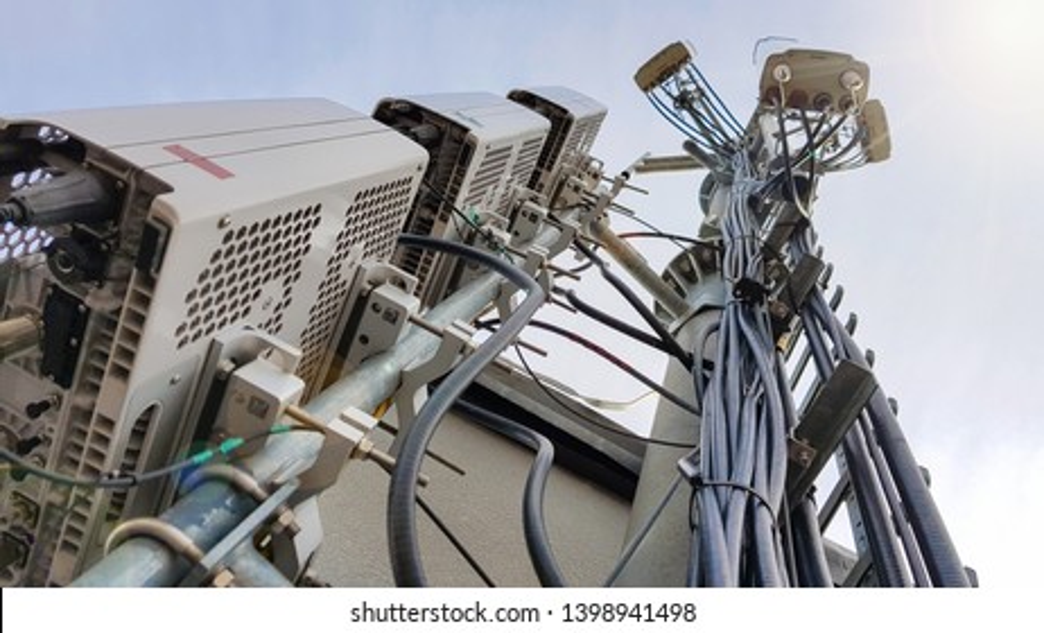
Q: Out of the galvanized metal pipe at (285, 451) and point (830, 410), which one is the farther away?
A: Point (830, 410) is more distant.
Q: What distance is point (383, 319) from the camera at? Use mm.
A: Depth: 2275mm.
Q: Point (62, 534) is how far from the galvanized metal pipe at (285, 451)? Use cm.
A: 37.8cm or so.
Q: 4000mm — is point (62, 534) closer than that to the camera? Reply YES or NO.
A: YES.
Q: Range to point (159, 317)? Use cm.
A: Roughly 164.0cm.
